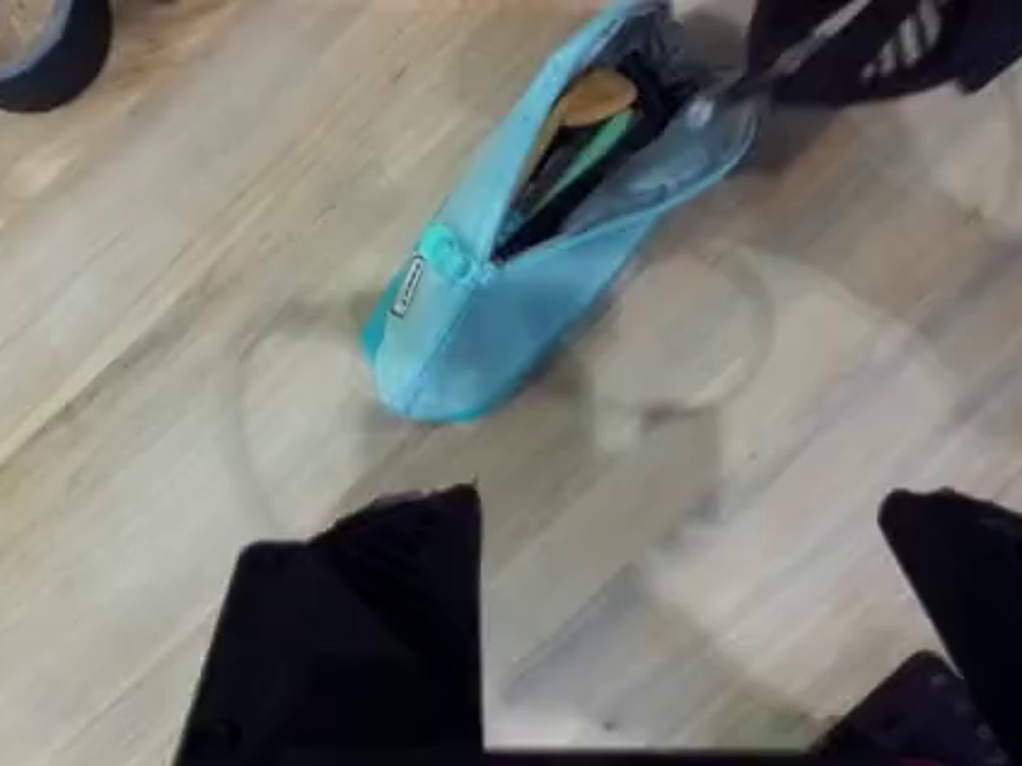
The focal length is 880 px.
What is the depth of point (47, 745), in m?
0.495
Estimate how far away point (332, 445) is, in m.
0.487
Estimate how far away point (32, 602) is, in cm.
48.9
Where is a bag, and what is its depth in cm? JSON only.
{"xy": [527, 267], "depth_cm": 38.9}
